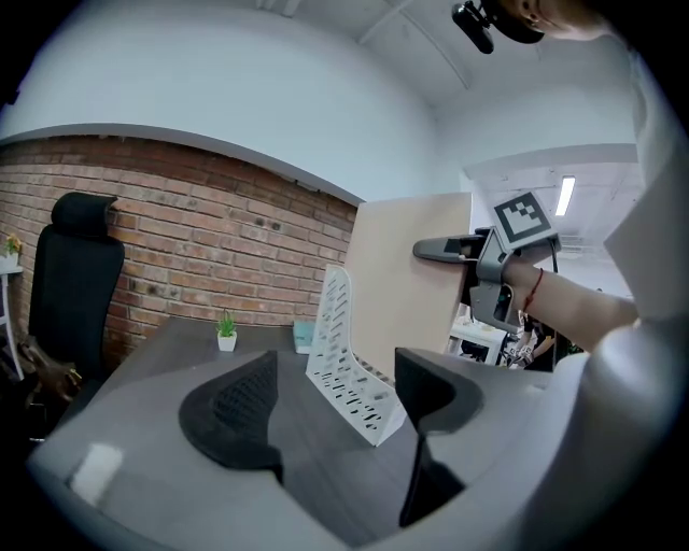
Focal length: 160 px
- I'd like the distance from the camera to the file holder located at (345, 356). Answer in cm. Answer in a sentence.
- Seen from the camera, the file holder located at (345, 356) lies at a depth of 29.9 cm.
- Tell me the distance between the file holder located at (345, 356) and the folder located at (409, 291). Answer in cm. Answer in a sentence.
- The straight-line distance between the file holder located at (345, 356) and the folder located at (409, 291) is 17.9 cm.
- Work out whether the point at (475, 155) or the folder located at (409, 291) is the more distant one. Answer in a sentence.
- For the point at (475, 155) versus the folder located at (409, 291), the deeper object is the point at (475, 155).
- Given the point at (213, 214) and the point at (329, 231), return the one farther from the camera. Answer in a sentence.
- Comparing the point at (213, 214) with the point at (329, 231), the object at greater depth is the point at (329, 231).
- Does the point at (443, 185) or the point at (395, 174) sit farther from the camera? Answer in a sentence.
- As for the point at (443, 185) and the point at (395, 174), the farther away is the point at (443, 185).
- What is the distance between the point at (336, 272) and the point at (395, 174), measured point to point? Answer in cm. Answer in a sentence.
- The Euclidean distance from the point at (336, 272) to the point at (395, 174) measures 85.4 cm.
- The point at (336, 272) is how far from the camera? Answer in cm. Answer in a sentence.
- From the lens, the point at (336, 272) is about 36.5 cm away.
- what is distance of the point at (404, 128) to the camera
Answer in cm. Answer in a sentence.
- The image puts the point at (404, 128) at a depth of 92.7 cm.
